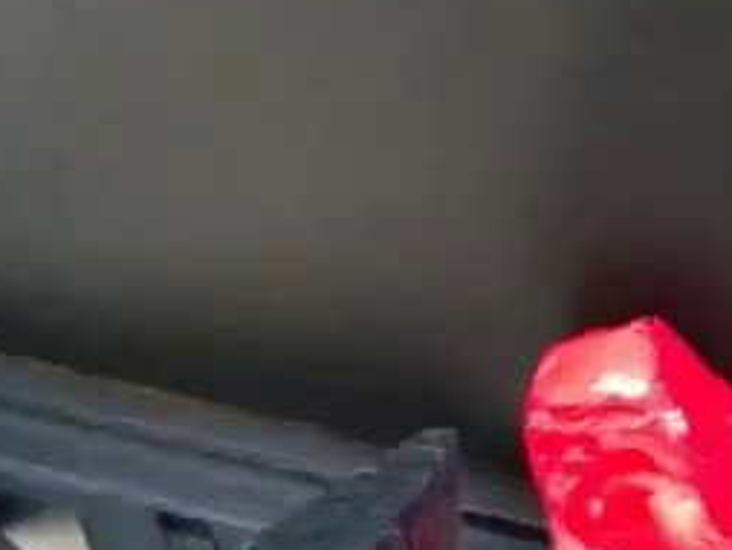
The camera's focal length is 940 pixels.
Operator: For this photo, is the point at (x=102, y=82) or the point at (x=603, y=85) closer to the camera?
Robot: The point at (x=603, y=85).
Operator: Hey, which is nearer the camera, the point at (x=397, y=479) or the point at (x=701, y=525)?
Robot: The point at (x=397, y=479).
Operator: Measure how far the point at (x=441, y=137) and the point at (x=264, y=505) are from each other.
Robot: Around 6.5 centimeters.
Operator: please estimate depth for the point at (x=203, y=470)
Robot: Around 15.7 centimeters.
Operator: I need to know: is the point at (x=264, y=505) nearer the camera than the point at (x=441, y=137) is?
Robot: Nope.
